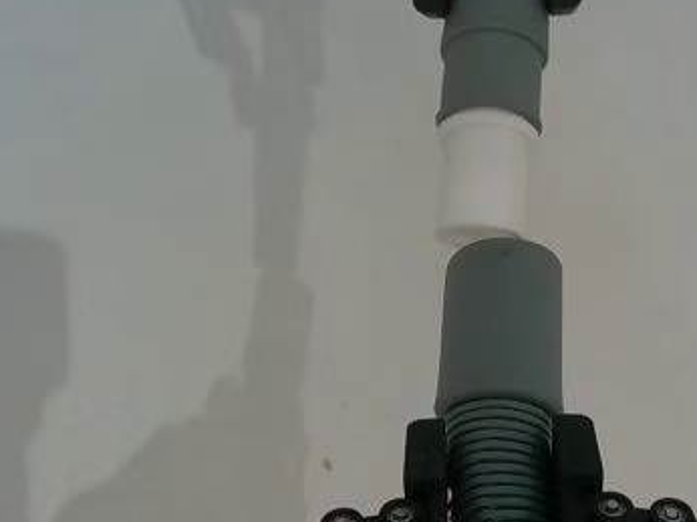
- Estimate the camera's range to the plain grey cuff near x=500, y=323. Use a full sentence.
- By my estimate, the plain grey cuff near x=500, y=323 is 16cm from the camera.
